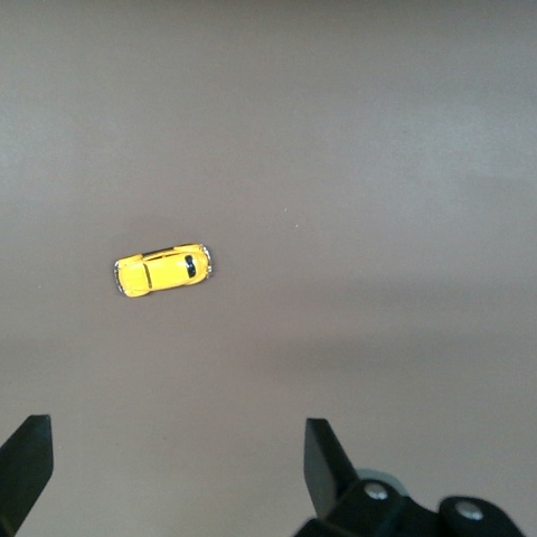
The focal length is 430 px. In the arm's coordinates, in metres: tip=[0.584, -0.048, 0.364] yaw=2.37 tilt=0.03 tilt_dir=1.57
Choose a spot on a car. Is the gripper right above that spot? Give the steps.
Car: pixel (181, 265)
Where the gripper would land: (191, 282)
Offset right in the picture ≈ -0.011 m
Offset up in the picture ≈ 0.020 m
Picture right, in the arm's axes = (cos(yaw), sin(yaw)) = (cos(2.37), sin(2.37)) = (-0.717, 0.697)
Picture up, in the arm's axes = (-sin(yaw), cos(yaw)) = (-0.697, -0.717)
Move = offset right × picture right + offset up × picture up = -0.011 × (-0.717, 0.697) + 0.020 × (-0.697, -0.717) = (-0.006, -0.022) m
Target = tip + move = (0.584, -0.048) + (-0.006, -0.022) = (0.578, -0.070) m
Distance to move = √((-0.006)² + (-0.022)²) = 0.023 m
Lined up (within 0.02 m)? 0.023 ≥ 0.02, so no
